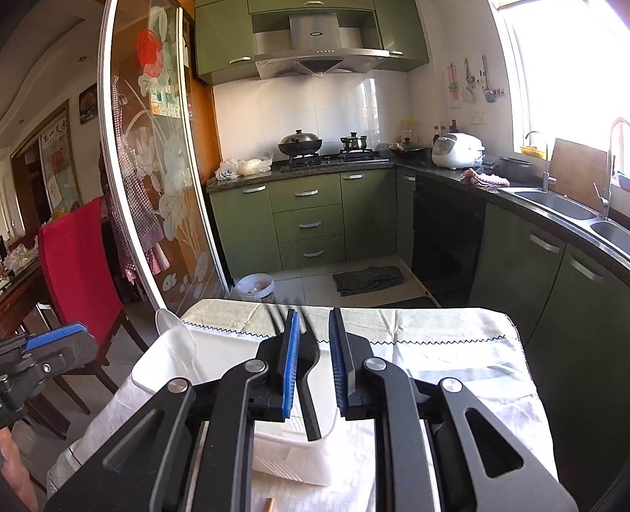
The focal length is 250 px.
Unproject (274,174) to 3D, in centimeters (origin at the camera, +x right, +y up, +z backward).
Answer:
(-26.3, 53.8, -157.1)

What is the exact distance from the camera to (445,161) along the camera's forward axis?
1217mm

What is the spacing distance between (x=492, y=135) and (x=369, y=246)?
123.2 cm

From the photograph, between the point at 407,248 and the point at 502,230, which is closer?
the point at 502,230

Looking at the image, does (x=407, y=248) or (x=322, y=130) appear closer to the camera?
(x=407, y=248)

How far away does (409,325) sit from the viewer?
0.364 metres

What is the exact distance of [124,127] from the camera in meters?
0.636

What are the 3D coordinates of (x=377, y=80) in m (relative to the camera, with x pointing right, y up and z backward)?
(0.567, 1.580, -1.785)

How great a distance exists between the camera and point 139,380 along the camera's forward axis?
12.8cm

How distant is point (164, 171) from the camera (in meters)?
0.987

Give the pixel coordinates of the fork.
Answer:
(308, 404)

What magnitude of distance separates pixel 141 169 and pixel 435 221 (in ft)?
4.684

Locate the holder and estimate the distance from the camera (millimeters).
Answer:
(166,355), 159 millimeters

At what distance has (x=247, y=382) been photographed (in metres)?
0.067

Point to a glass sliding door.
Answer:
(150, 173)

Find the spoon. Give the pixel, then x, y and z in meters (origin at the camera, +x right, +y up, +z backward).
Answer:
(178, 335), at (-0.109, -0.064, -0.171)

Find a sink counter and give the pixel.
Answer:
(563, 209)

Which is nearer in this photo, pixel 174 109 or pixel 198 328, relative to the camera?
pixel 198 328

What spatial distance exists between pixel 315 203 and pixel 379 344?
141.2 cm

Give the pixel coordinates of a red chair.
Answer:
(82, 266)

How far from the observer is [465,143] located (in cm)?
113.6

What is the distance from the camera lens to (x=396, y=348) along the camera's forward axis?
12.82 inches

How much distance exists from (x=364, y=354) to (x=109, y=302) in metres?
1.306
